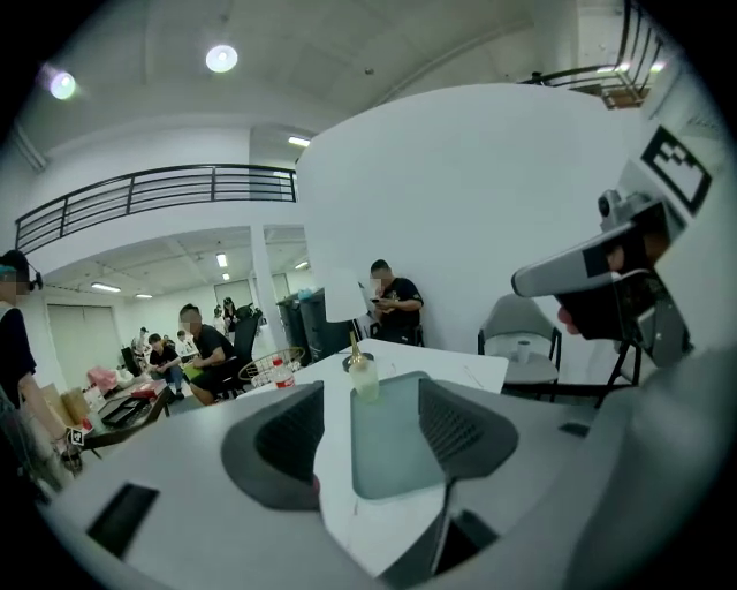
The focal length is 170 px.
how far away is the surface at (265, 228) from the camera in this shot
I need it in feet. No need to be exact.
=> 9 ft
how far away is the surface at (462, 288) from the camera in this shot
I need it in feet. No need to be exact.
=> 4 ft
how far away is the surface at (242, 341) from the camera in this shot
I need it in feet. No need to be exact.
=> 5 ft
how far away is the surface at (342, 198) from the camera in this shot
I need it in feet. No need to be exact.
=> 7 ft
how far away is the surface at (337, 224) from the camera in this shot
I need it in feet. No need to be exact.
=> 8 ft
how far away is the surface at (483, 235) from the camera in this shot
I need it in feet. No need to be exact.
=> 4 ft
